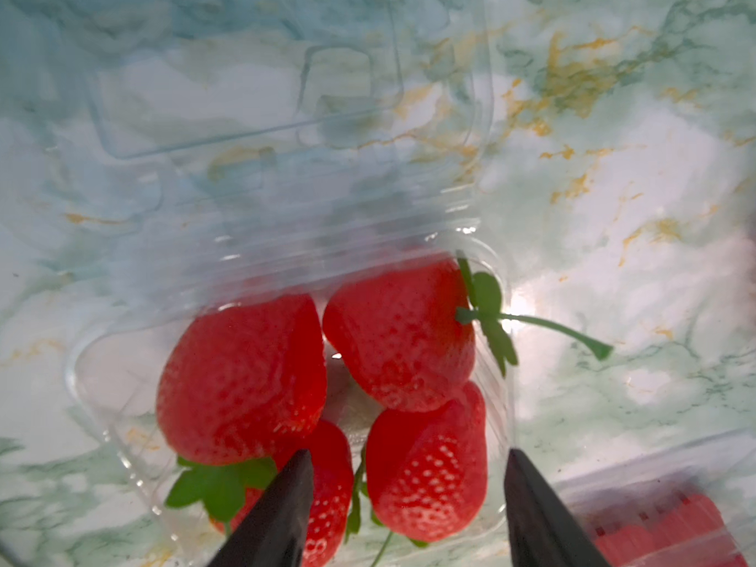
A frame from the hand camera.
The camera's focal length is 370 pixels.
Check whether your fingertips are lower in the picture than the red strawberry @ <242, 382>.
Yes.

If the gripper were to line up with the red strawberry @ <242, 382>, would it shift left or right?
Left.

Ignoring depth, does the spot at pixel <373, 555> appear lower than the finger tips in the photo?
Yes.

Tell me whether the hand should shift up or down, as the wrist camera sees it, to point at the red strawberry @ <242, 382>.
Move the hand up.

